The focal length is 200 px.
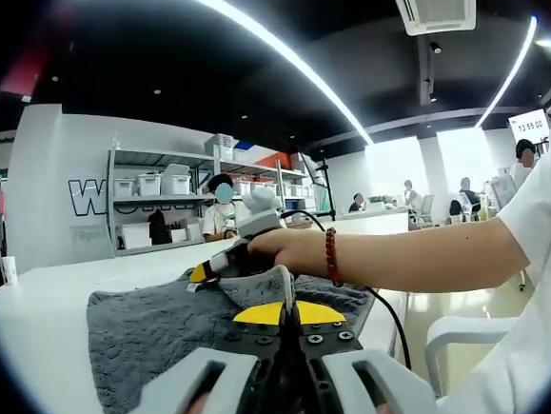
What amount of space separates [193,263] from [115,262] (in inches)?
18.76

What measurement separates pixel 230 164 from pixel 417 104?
4.29 metres

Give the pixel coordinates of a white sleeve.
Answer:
(549, 223)

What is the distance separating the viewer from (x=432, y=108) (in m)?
3.28

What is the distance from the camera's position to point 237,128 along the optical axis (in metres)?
3.80

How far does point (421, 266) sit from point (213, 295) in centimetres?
27.0

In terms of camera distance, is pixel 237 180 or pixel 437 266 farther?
pixel 237 180

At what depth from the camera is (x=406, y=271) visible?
0.518 feet

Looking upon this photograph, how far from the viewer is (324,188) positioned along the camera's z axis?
2.28 m

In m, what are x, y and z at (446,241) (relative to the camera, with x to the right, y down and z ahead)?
(0.166, 0.032, 0.141)

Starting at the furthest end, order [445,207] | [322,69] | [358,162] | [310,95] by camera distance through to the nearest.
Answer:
1. [358,162]
2. [445,207]
3. [310,95]
4. [322,69]

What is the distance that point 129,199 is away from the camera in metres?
1.78

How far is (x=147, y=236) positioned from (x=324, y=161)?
232.0cm

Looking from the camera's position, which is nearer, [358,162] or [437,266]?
[437,266]

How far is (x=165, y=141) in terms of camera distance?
8.996 feet

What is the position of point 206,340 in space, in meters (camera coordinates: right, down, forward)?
(-0.066, 0.123, 0.150)

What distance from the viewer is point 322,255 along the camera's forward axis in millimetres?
218

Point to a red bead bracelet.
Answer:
(329, 258)

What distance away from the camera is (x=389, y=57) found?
81.90 inches

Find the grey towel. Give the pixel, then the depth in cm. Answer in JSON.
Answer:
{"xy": [159, 332], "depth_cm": 16.0}
